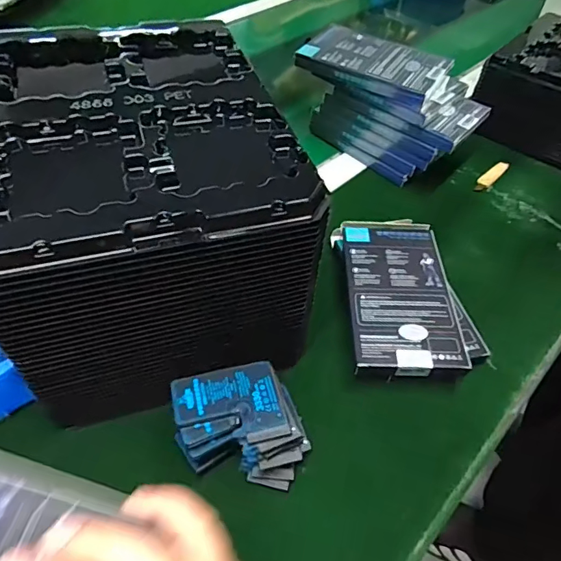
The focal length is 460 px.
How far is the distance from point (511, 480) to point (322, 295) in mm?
575

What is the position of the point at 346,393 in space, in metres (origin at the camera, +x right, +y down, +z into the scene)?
(0.057, 0.098, 0.401)

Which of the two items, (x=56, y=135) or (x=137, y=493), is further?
(x=56, y=135)

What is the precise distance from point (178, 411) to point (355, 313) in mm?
174

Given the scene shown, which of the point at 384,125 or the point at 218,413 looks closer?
the point at 218,413

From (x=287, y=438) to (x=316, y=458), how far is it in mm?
55

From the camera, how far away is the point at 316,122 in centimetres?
63.1

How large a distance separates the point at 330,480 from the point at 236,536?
0.080m

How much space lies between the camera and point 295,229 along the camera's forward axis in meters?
0.291

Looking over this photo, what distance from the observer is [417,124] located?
52.6 centimetres

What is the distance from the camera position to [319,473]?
35.7 centimetres

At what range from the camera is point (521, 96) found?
35.69 inches

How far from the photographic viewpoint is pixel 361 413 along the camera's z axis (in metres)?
0.389

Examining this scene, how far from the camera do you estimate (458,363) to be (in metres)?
0.388

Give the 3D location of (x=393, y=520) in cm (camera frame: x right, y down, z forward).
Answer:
(8.1, 17.1, 33.1)

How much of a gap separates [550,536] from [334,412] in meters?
0.563

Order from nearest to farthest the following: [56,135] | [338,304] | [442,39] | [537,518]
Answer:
[56,135]
[338,304]
[537,518]
[442,39]

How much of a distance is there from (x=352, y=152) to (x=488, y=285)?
0.816 ft

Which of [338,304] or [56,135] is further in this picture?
[338,304]

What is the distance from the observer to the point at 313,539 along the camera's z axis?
1.078 ft

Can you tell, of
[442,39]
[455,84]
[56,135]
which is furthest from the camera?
[442,39]

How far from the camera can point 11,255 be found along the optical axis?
24.0 cm

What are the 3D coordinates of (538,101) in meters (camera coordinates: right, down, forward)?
(0.488, -0.338, 0.878)
